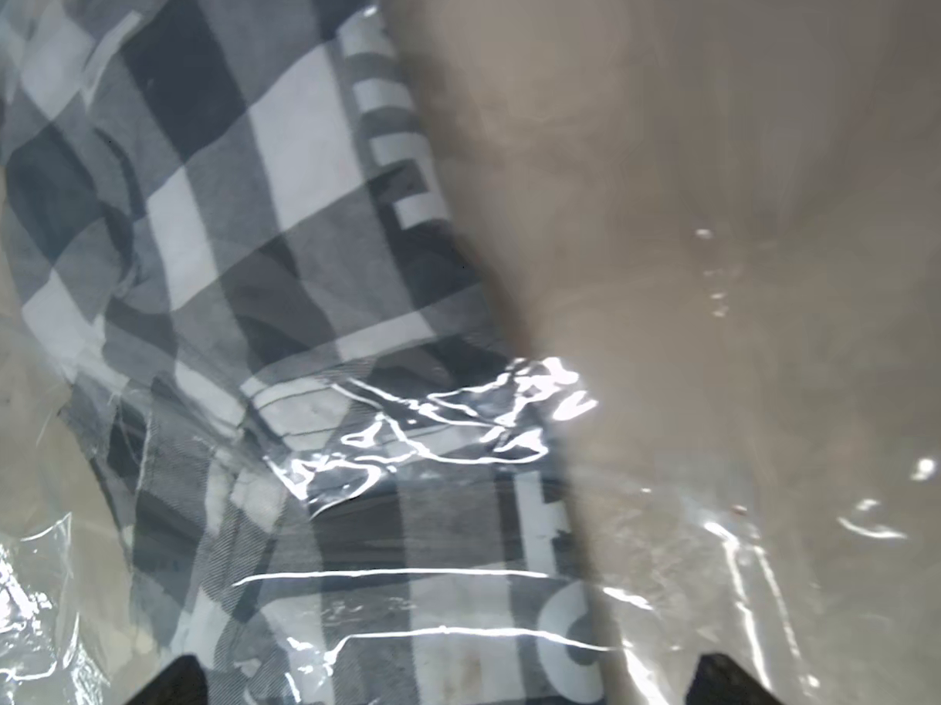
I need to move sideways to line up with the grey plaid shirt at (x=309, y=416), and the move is 53 mm left.
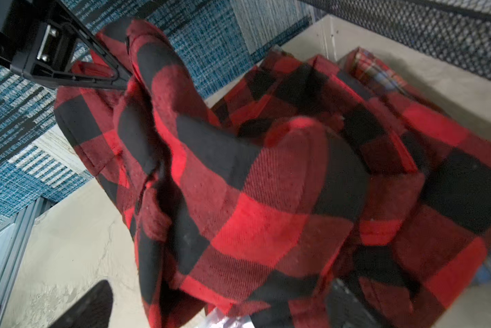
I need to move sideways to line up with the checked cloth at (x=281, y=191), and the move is 27 mm right.
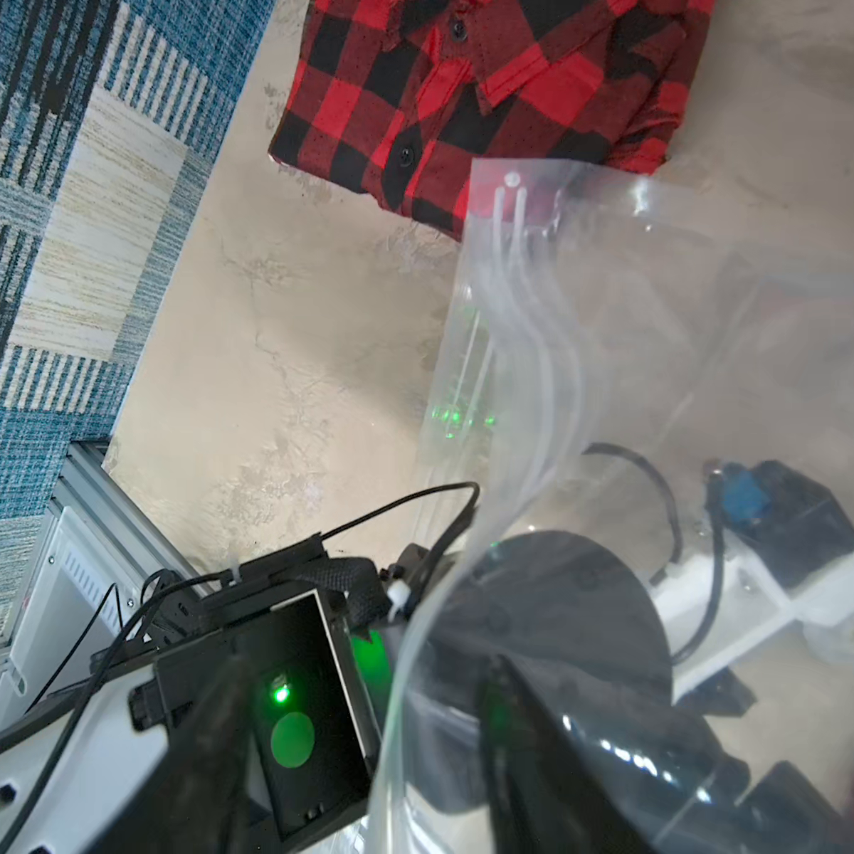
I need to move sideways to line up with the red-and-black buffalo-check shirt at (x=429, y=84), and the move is 39 mm right.
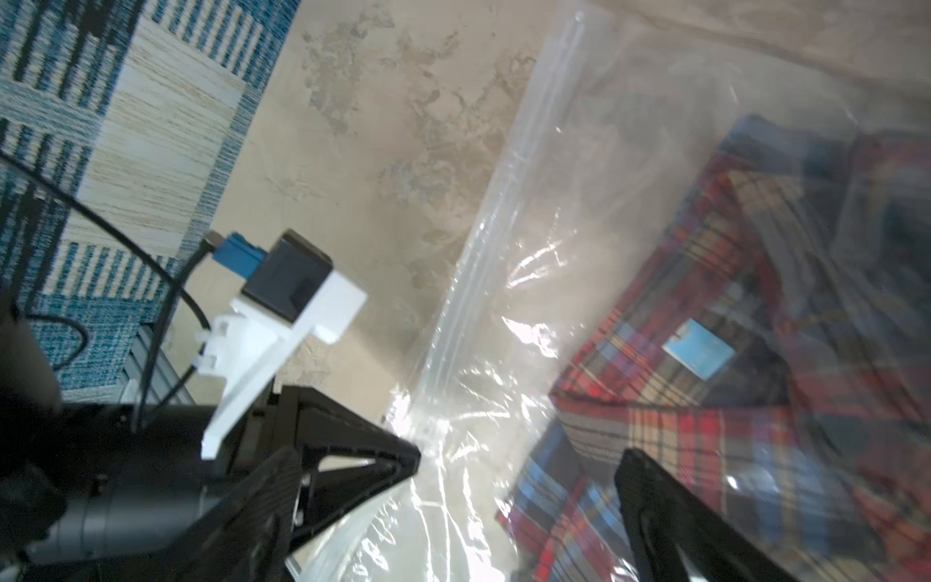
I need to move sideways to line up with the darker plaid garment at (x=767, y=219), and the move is 174 mm right.
